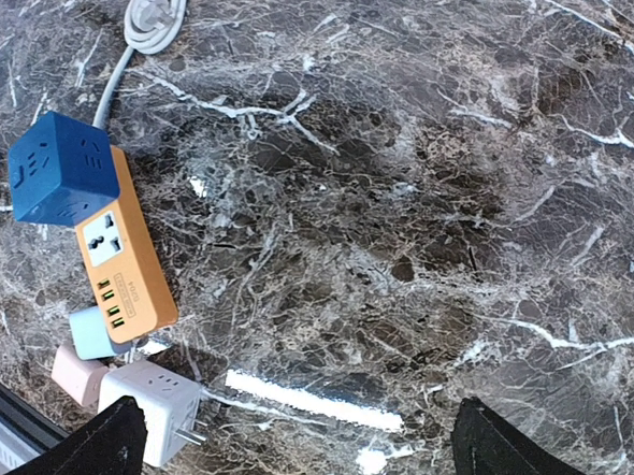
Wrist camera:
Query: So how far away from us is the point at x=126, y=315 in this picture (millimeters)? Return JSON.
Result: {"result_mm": 237}
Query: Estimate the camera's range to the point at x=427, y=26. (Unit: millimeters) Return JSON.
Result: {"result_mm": 251}
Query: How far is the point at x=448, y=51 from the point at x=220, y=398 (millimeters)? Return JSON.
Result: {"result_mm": 318}
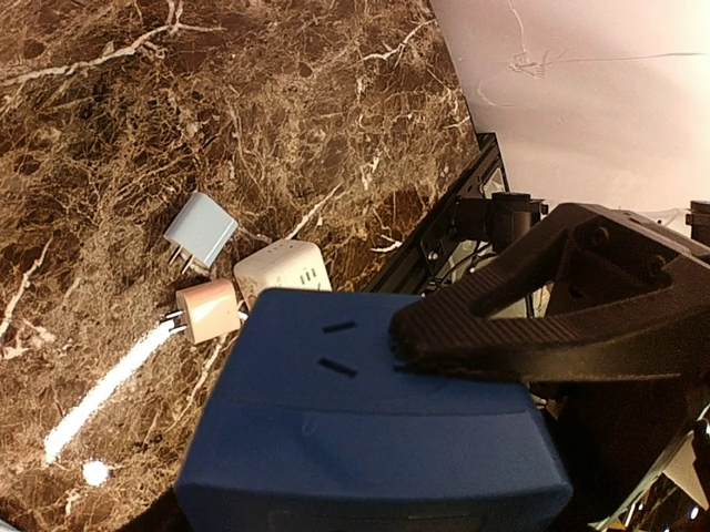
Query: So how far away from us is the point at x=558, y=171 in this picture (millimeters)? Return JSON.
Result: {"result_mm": 612}
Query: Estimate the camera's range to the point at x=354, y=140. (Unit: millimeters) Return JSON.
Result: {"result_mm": 399}
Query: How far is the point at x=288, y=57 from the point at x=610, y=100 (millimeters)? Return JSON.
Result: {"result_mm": 488}
